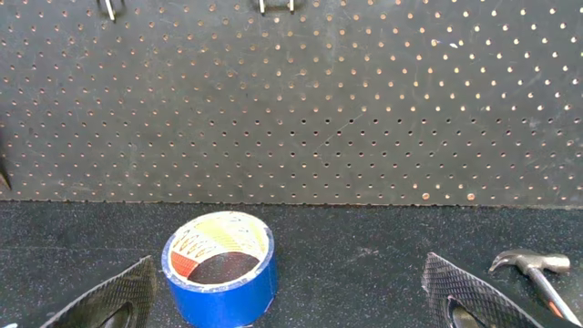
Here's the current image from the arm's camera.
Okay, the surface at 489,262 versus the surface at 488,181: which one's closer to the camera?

The surface at 489,262

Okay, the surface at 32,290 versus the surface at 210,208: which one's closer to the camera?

The surface at 32,290

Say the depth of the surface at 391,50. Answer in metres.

0.298 m

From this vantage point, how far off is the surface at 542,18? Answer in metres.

0.279 m

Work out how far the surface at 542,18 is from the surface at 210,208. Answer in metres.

0.397 m

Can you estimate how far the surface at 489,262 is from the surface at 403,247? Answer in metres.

0.078 m

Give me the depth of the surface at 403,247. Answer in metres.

0.303 m

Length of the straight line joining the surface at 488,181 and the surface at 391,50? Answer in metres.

0.188 m

